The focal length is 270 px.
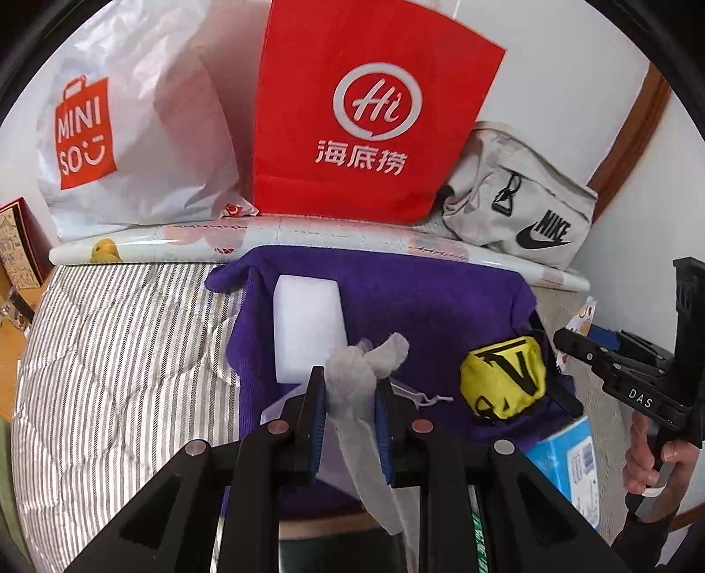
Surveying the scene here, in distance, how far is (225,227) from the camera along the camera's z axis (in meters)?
0.229

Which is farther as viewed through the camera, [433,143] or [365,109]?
[433,143]

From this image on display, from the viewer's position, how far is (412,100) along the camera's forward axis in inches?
7.87

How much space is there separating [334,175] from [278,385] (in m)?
0.221

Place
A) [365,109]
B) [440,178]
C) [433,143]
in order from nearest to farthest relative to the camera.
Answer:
[365,109] → [433,143] → [440,178]

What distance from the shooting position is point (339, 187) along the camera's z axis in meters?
0.283

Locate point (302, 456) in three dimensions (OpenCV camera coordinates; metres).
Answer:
(-0.013, 0.041, 0.066)

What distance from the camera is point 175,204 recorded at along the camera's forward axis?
0.676ft

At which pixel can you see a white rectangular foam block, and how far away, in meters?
(309, 321), 0.196 meters

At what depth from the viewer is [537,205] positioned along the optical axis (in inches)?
11.67

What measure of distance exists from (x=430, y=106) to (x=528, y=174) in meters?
0.181

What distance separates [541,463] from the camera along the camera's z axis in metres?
0.168

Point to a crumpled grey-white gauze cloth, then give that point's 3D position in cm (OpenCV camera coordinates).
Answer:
(361,383), at (0.6, 3.3, 11.3)

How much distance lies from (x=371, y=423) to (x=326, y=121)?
0.253 metres

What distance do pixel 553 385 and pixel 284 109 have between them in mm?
402

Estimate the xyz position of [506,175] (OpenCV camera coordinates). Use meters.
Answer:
(0.212, -0.176, 0.288)

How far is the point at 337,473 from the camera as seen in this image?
135mm

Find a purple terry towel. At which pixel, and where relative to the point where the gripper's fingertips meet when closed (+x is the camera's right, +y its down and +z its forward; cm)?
(441, 299), offset (10.2, -4.2, 15.3)

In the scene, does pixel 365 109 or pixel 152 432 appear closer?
pixel 152 432

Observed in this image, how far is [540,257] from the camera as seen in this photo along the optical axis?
0.350 m
